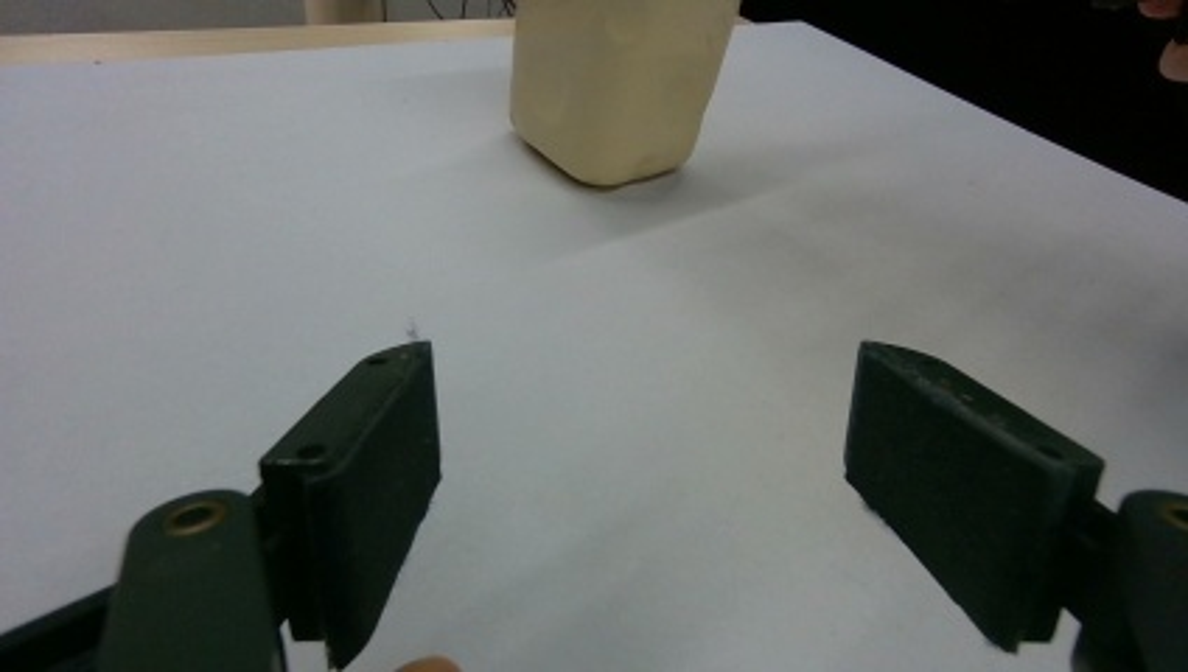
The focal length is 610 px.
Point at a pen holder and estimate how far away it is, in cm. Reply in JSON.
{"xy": [617, 63], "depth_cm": 25.8}
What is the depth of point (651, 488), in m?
0.189
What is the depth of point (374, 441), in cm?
7.2
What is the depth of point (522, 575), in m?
0.162
